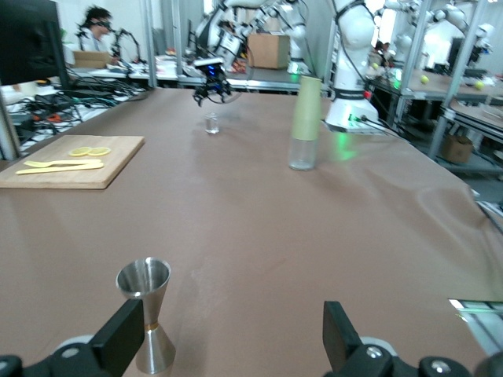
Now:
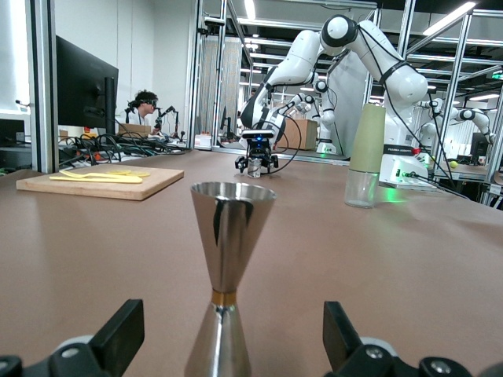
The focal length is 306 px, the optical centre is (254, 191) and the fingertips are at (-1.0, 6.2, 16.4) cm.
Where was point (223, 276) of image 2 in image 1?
[147, 316]
